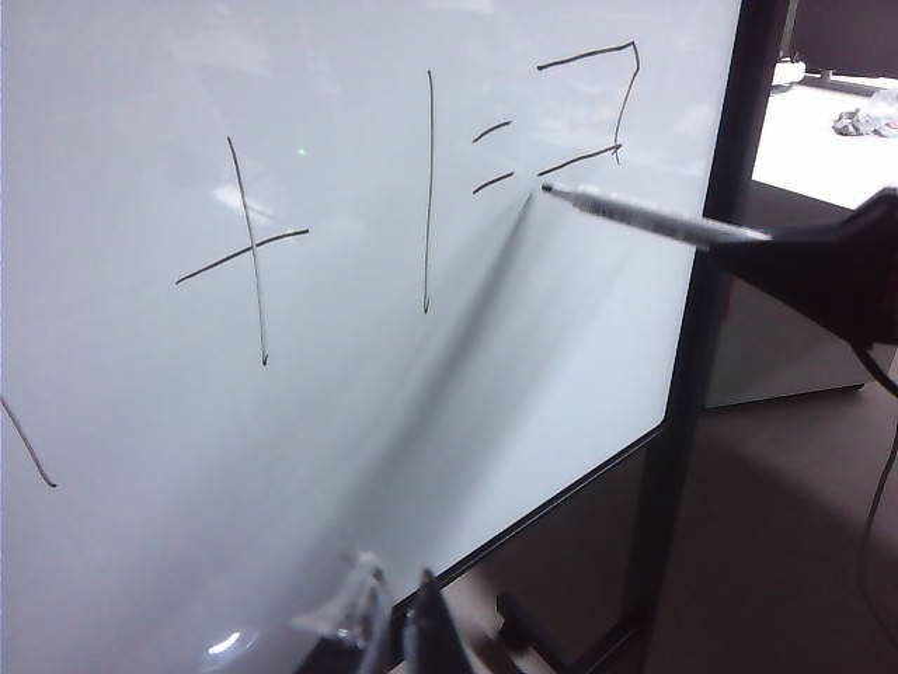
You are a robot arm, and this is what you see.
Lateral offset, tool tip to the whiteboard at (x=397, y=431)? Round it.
From here, 3 centimetres to the left.
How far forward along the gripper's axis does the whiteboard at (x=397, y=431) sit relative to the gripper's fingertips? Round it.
Looks like 25 centimetres.
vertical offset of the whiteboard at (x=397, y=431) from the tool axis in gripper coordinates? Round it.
It's 16 centimetres down.
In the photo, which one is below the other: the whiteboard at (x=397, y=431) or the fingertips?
The fingertips appear below the whiteboard at (x=397, y=431) in the photo.
